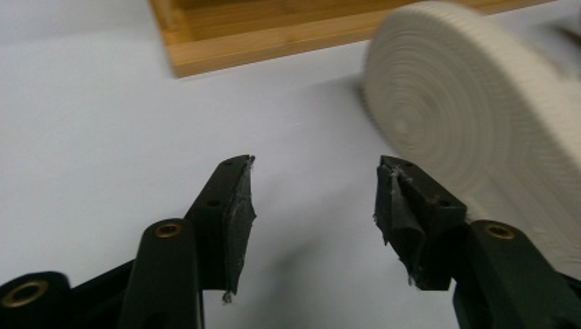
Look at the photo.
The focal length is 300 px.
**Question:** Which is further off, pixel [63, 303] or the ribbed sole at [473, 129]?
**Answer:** The ribbed sole at [473, 129].

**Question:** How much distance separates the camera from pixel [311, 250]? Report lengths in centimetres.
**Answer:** Around 13.4 cm.

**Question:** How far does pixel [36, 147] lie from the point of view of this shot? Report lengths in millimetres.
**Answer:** Around 148 mm.

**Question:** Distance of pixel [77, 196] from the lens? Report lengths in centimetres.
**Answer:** Around 13.6 cm.

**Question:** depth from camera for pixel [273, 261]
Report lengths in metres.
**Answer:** Around 0.129 m.

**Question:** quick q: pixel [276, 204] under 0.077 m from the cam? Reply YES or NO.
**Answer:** NO.

